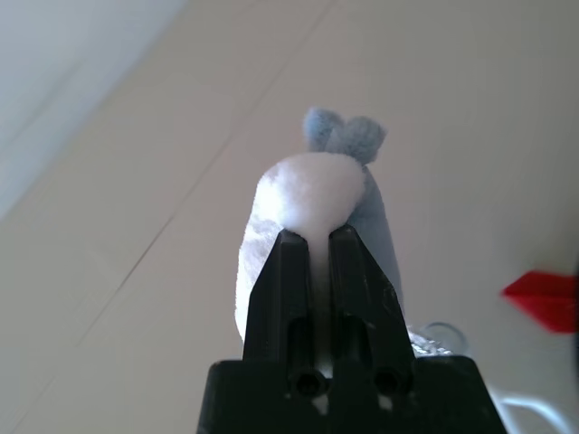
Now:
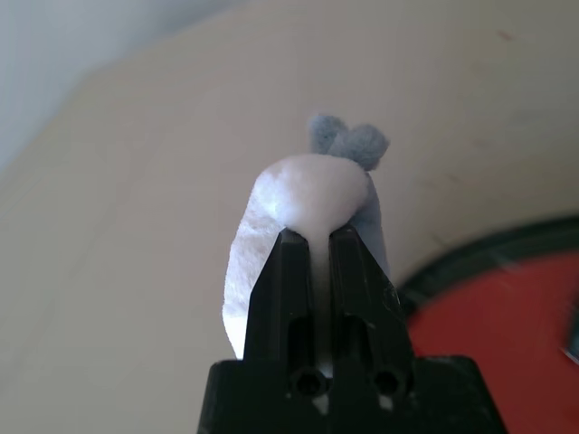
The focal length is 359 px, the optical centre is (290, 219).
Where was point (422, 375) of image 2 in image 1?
on the gripper
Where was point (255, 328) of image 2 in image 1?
on the gripper
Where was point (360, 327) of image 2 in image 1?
on the gripper
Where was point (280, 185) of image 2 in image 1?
moved
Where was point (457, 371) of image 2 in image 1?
on the gripper
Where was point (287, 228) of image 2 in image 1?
moved
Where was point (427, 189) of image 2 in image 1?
out of view
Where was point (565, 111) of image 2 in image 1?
out of view
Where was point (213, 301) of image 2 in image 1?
[400, 178]
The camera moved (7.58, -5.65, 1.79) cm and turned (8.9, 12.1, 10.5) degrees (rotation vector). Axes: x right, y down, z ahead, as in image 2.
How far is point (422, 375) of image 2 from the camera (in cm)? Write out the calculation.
Match in image 1: it moves with the camera, so can't triangulate
Estimated depth ≈ 6.2 cm
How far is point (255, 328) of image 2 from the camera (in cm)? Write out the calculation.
Match in image 1: it moves with the camera, so can't triangulate
Estimated depth ≈ 7.8 cm
